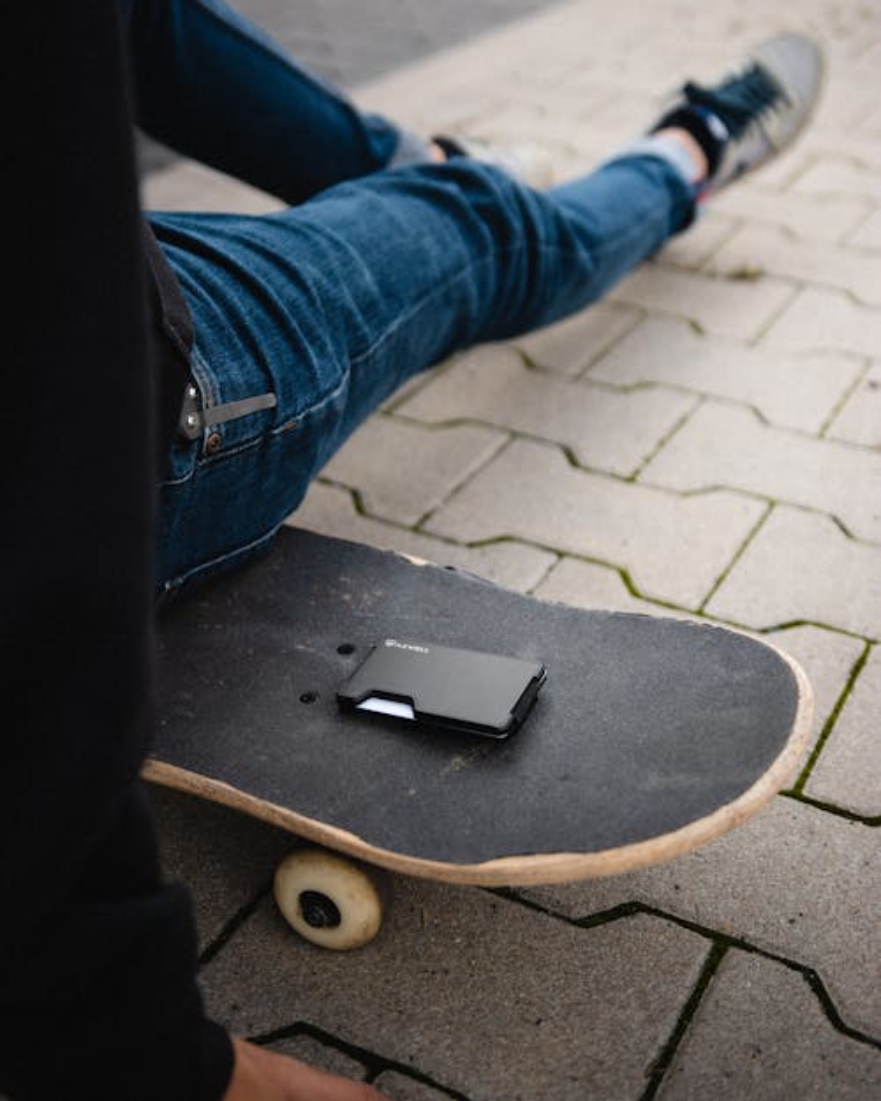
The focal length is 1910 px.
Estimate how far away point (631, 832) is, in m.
0.877
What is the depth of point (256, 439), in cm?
96.6
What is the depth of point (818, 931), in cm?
94.4
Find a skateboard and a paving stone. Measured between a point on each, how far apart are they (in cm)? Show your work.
Skateboard: pixel (441, 788), depth ≈ 91.0 cm
Paving stone: pixel (603, 522), depth ≈ 122.1 cm
Offset across the image ≈ 16.7 cm
Depth offset = 122.1 - 91.0 = 31.1 cm
Distance = √(offset across the image² + depth offset²) = √(16.7² + 31.1²) = 35.3 cm
